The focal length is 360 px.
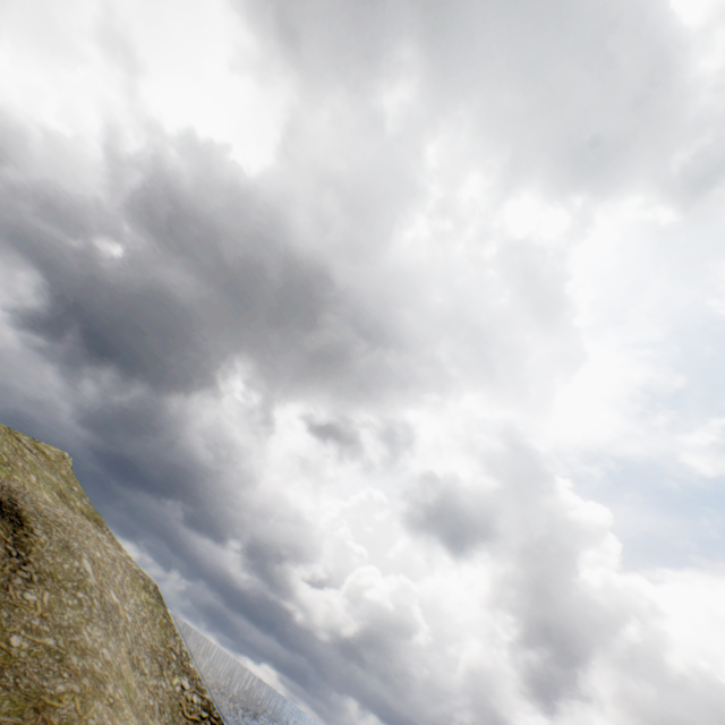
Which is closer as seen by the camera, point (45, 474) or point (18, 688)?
point (18, 688)

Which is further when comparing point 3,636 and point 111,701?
point 111,701

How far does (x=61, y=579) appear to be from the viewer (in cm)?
2631

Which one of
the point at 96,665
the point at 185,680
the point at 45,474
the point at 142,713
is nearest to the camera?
the point at 96,665

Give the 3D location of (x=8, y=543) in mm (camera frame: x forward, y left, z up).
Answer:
(24891, 24307, -12406)

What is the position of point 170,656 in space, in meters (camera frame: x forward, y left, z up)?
(37.53, 19.88, -30.44)

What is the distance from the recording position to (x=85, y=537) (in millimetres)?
33438

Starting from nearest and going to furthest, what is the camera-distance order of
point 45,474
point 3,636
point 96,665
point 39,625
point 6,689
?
point 6,689 < point 3,636 < point 39,625 < point 96,665 < point 45,474

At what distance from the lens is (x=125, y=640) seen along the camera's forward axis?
1175 inches

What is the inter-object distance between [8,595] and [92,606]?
283 inches

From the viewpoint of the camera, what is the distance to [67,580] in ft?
87.4

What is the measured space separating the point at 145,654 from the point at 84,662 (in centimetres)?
1460

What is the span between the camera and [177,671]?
36.8 meters

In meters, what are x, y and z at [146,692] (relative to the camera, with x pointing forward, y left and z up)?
(30.20, 17.98, -27.51)

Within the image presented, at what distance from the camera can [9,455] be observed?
36906 millimetres

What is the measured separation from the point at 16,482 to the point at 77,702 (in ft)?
77.3

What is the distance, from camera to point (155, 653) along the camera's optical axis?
3503 cm

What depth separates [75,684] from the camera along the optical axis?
766 inches

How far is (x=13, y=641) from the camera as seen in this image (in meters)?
19.1

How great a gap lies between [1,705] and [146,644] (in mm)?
21956

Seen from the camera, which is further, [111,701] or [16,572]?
[16,572]

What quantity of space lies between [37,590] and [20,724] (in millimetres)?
9304

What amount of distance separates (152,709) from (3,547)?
18.3 m
